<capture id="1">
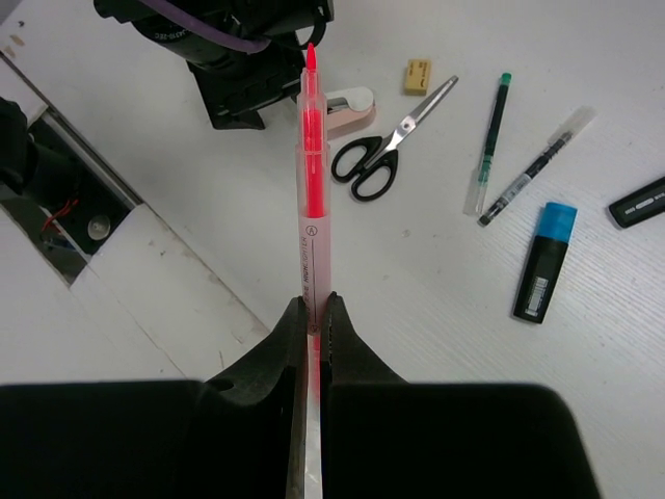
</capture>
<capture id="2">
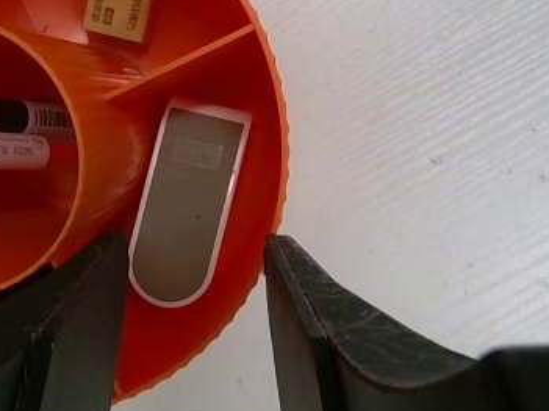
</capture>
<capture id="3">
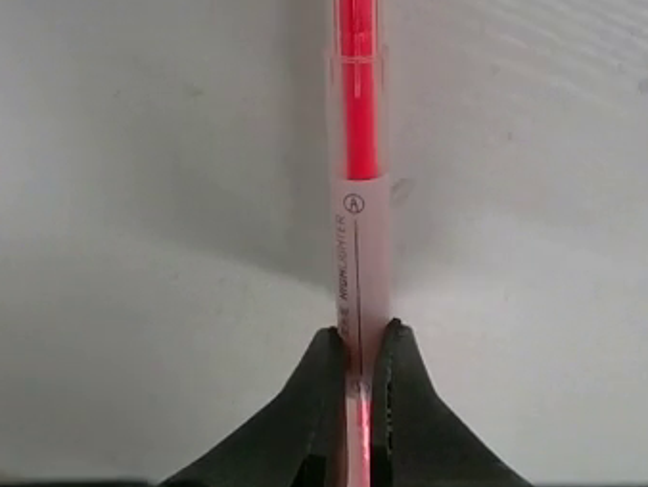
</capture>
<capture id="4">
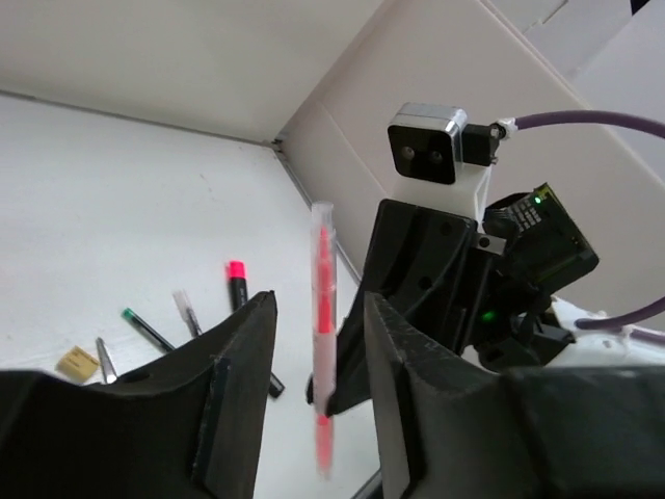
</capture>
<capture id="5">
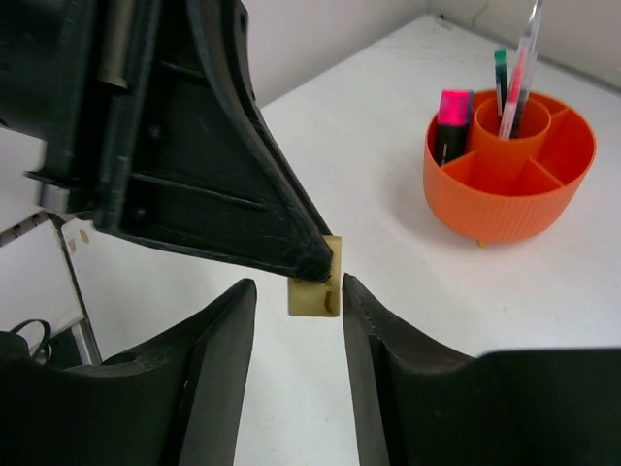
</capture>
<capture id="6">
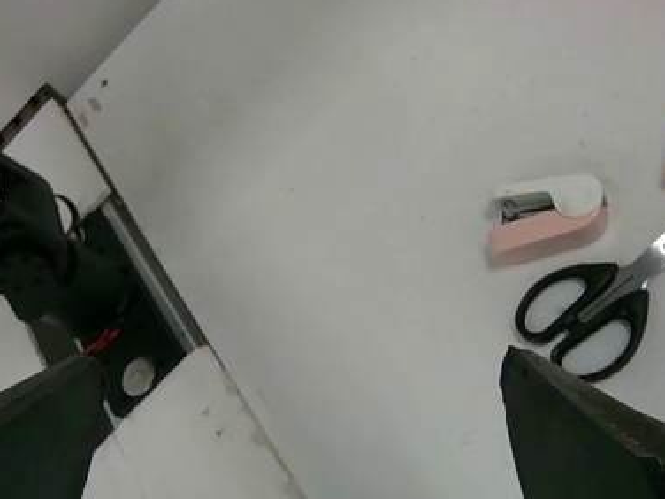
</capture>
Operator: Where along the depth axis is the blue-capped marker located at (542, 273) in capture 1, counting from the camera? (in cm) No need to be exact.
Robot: 35 centimetres.
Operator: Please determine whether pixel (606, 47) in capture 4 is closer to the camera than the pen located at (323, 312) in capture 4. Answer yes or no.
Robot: No.
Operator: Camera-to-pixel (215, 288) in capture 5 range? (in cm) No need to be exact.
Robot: 44 centimetres.
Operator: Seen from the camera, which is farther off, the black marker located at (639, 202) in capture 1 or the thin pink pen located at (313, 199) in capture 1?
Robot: The black marker.
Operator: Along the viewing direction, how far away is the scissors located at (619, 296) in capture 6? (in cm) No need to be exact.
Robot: 36 centimetres.
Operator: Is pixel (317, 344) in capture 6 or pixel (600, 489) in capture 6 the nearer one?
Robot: Pixel (600, 489) in capture 6.
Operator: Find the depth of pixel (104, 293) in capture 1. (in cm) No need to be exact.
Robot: 46 centimetres.
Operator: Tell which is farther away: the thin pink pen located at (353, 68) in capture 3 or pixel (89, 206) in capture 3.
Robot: Pixel (89, 206) in capture 3.
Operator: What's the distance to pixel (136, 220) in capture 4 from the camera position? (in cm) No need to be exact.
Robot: 58 centimetres.
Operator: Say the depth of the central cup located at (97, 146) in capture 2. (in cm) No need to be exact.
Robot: 13 centimetres.
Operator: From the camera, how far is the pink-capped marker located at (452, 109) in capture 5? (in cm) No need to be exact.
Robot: 37 centimetres.
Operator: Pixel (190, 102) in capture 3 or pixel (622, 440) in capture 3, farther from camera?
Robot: Pixel (622, 440) in capture 3.
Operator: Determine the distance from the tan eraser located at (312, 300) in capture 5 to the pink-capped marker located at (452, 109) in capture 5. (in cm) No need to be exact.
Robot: 30 centimetres.
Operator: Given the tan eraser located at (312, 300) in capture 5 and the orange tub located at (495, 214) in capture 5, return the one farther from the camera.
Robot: The orange tub.
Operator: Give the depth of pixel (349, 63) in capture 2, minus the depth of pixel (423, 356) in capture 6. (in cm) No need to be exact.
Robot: -17 centimetres.
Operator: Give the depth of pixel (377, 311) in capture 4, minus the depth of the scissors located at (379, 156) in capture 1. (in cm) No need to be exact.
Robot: -29 centimetres.
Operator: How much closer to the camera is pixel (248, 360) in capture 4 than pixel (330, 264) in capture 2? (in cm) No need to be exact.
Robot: 15 centimetres.
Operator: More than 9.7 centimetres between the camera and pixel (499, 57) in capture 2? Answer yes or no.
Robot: Yes.
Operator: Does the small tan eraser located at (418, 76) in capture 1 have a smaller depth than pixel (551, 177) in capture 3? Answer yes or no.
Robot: No.
